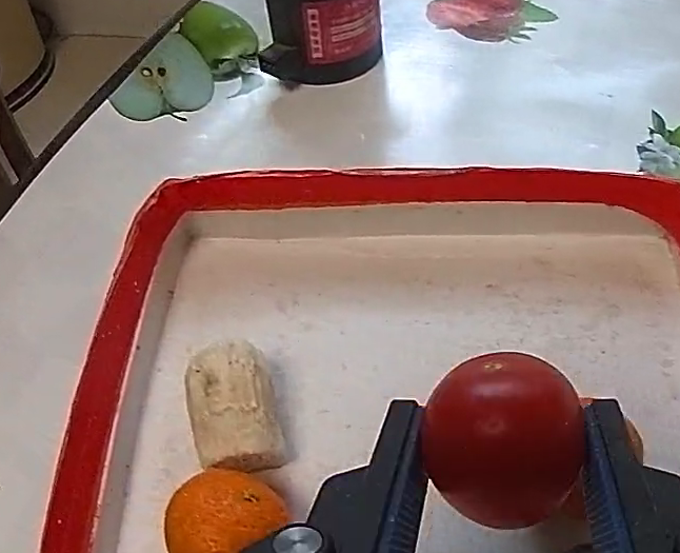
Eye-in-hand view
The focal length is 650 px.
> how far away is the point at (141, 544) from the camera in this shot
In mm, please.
187 mm
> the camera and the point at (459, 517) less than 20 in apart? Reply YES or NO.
YES
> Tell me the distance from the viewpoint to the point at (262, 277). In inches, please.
9.6 in
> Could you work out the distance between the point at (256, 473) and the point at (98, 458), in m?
0.051 m
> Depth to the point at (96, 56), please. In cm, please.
184.8 cm
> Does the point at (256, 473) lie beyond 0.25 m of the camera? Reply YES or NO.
NO
